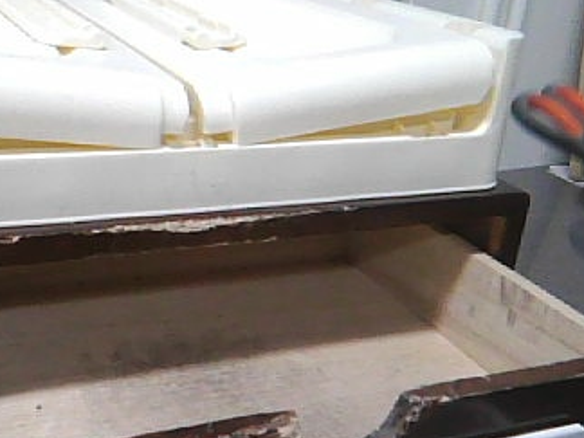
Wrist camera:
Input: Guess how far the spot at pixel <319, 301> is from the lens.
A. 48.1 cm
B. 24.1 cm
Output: A.
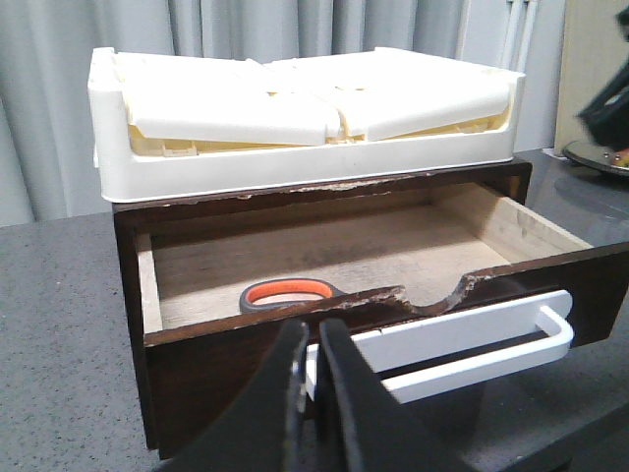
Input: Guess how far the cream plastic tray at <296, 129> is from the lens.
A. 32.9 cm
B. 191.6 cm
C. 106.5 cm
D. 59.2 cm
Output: A.
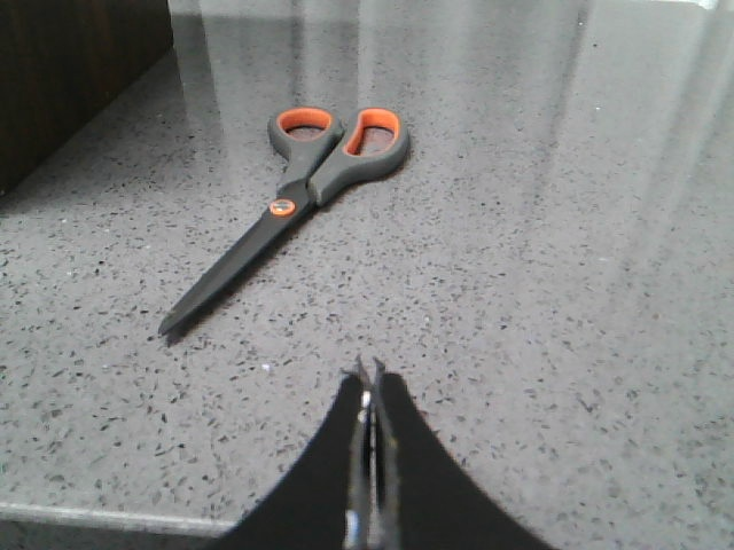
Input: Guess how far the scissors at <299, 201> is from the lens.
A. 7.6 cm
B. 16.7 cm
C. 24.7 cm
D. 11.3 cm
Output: C.
